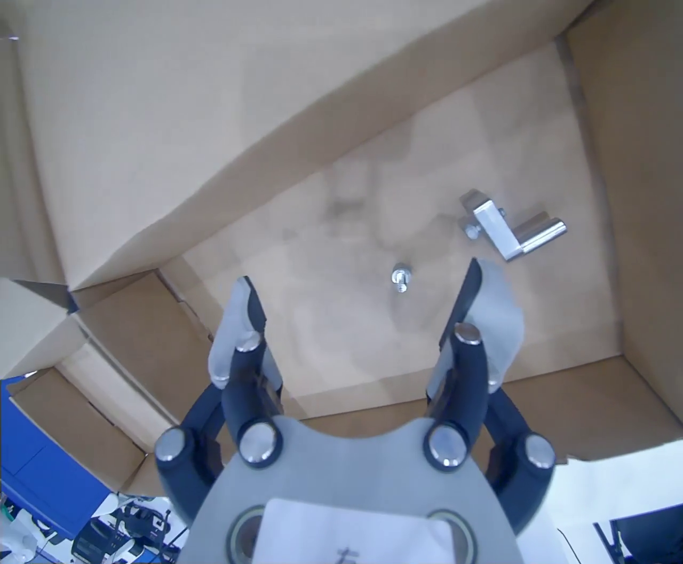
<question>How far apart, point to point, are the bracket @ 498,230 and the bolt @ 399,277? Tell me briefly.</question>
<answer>Close to 6.1 cm.</answer>
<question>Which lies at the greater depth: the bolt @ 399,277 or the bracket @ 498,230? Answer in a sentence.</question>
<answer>That would be the bolt.</answer>
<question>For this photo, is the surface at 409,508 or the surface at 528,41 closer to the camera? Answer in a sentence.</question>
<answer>The surface at 409,508 is the nearer one.</answer>
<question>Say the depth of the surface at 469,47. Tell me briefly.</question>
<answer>About 8.5 cm from the camera.</answer>
